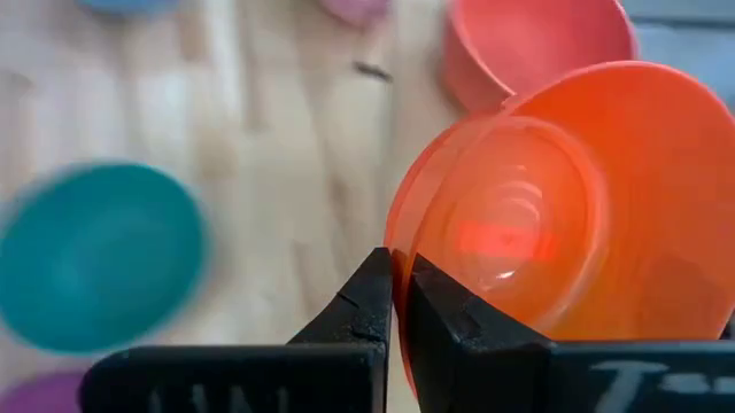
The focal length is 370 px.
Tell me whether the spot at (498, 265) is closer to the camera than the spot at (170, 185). Yep.
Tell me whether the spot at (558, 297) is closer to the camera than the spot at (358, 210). Yep.
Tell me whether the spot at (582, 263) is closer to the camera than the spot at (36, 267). Yep.
